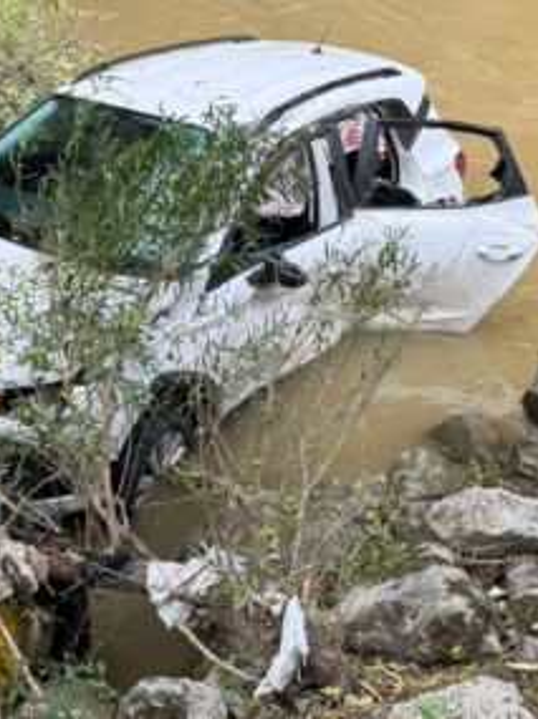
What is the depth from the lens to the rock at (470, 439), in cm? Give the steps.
Edge pixels: (431, 439), (500, 439)
Actual span parallel to the image plane ≈ 34.5 cm
Apparent span = 500 − 431 = 69 px
Focal length ≈ 1180 px
Depth = focal length × actual span / apparent span = 1180 × 34.5 / 69 = 590.0 cm
